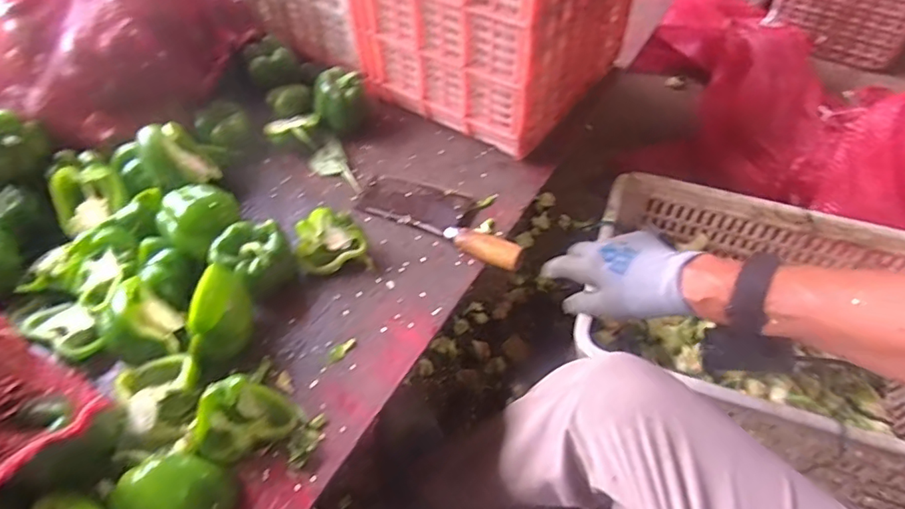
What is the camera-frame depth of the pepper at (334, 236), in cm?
62.8
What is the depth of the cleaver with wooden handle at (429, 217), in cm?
67.4
